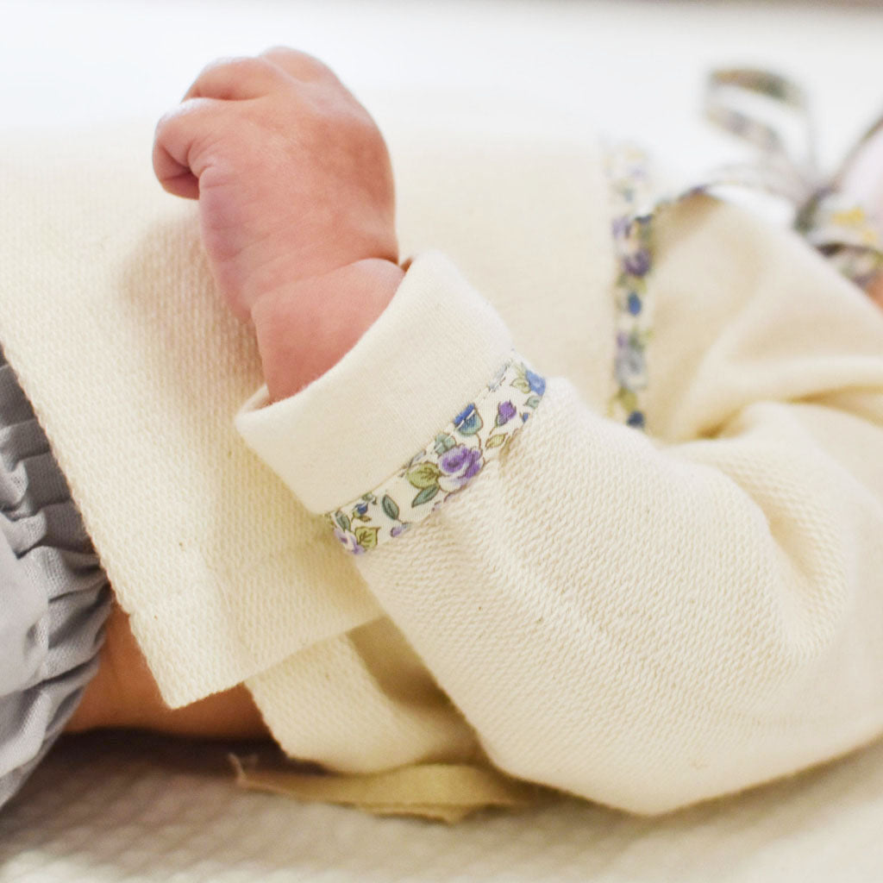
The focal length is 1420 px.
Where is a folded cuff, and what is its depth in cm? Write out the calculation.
Pixel: (381, 391)
Endpoints: (281, 478), (485, 300)
Apparent size = sqrt((485 - 281)^2 + (478 - 300)^2) = 271 px
True size ≈ 6.2 cm
Distance = focal length * true size / apparent size = 1420 * 6.2 / 271 = 32.5 cm
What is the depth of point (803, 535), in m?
0.361
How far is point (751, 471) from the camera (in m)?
0.368
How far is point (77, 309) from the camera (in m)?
0.348
